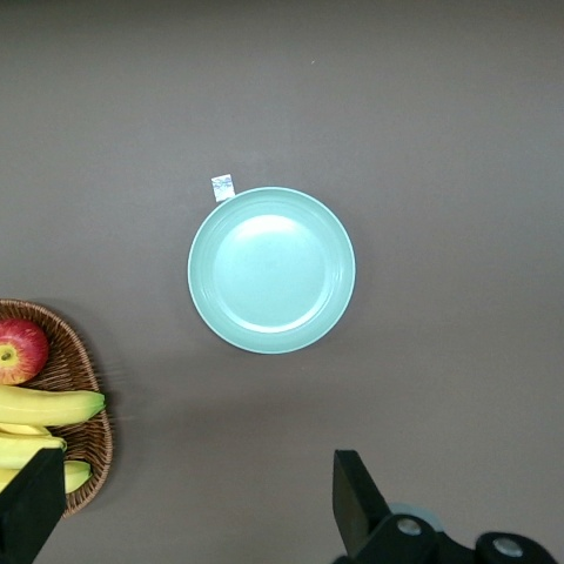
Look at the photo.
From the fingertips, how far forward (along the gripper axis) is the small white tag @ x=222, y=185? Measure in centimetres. 40.4
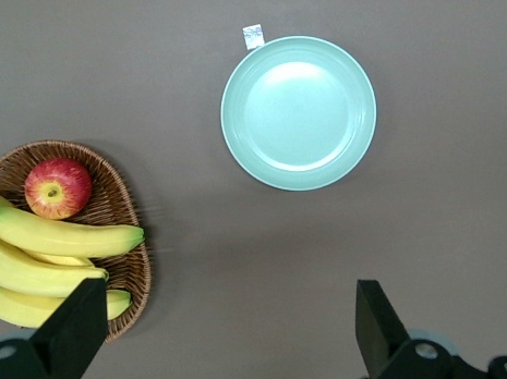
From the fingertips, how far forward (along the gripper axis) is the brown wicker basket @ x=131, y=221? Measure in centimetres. 36.6
